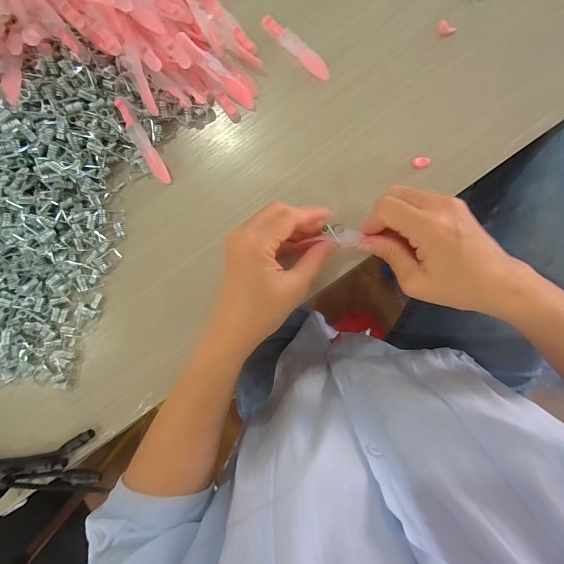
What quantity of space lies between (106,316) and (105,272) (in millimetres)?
43

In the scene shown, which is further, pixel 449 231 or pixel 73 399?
pixel 73 399

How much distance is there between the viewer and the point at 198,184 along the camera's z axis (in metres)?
0.302

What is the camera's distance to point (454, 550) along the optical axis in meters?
0.176

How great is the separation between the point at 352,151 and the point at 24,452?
16.84 inches

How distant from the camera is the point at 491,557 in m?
0.165

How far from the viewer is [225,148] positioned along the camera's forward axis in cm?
30.0

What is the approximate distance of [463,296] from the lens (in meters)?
0.221

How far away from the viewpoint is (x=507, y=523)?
0.174 metres

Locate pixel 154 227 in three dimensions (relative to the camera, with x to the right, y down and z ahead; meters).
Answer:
(-0.124, -0.053, 0.309)

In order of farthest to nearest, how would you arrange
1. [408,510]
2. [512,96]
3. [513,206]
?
[513,206]
[512,96]
[408,510]

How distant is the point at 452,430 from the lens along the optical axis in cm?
21.6

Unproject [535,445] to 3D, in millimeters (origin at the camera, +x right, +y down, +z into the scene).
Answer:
(147, 95, 185)

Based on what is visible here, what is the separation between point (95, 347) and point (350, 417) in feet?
0.810

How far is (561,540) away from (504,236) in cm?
25.5

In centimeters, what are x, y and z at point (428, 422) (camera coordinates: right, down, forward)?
(10.5, 10.1, 23.0)

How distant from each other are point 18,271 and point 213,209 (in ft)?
0.623

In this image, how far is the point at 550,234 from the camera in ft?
0.975

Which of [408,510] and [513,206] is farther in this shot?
[513,206]

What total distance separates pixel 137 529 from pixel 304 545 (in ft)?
0.463

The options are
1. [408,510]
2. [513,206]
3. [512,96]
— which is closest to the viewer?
[408,510]

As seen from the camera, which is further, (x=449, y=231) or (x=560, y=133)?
(x=560, y=133)

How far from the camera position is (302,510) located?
0.622 feet
